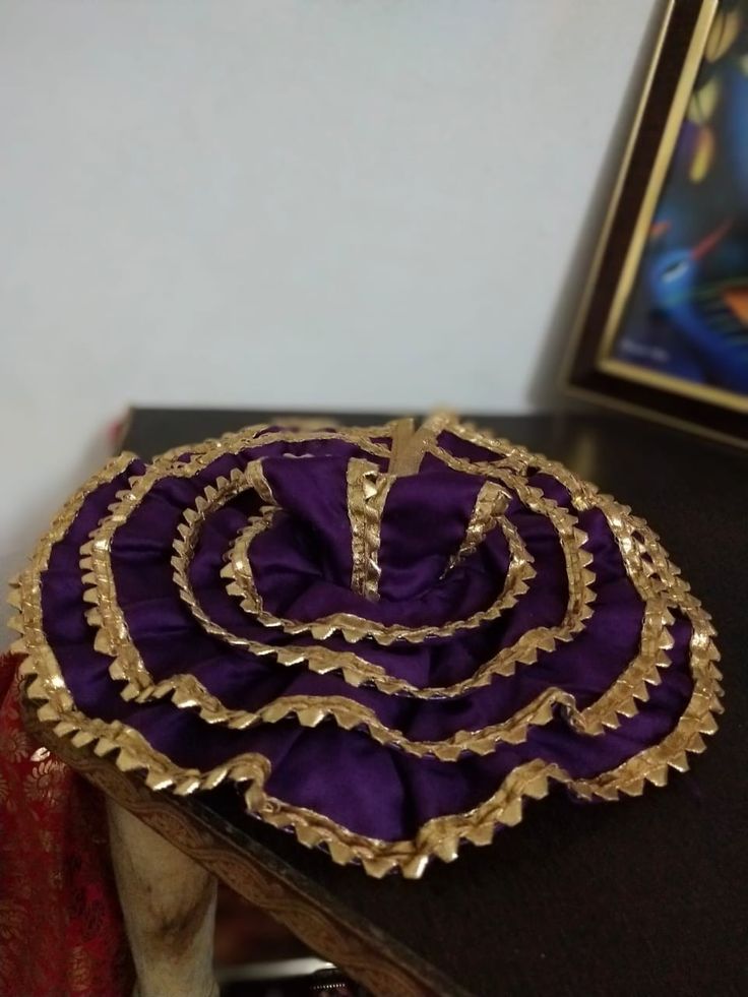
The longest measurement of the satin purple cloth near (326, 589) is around 0.231 meters.
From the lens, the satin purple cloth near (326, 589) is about 0.454 meters away.
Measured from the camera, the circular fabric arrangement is 0.434 meters away.
